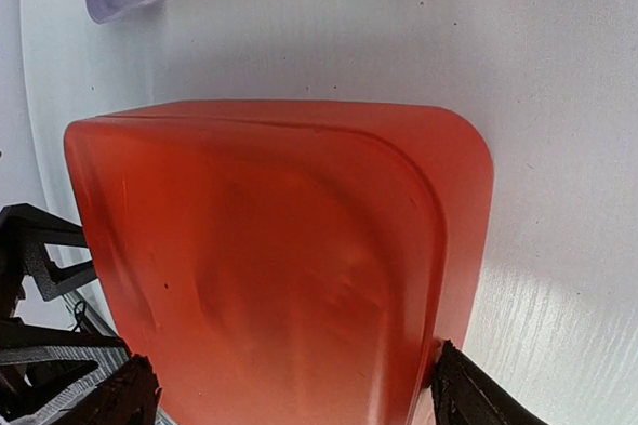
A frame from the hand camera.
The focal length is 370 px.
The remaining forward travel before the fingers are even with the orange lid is 0.8 cm.
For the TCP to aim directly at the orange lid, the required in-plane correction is 0.1 cm to the left and 4.0 cm up.
